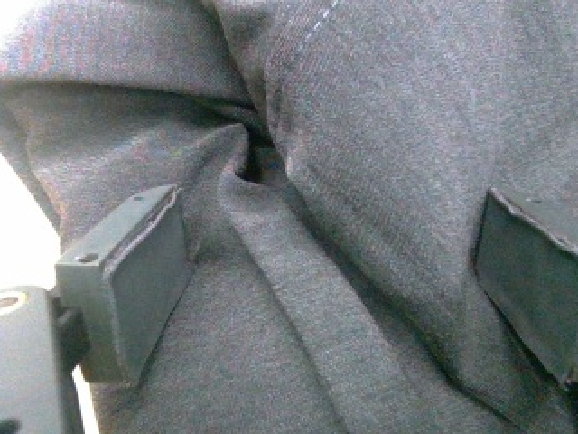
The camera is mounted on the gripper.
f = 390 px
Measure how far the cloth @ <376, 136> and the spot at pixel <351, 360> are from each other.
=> about 0.056 m
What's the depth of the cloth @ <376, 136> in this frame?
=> about 0.102 m
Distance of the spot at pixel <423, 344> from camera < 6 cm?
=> no
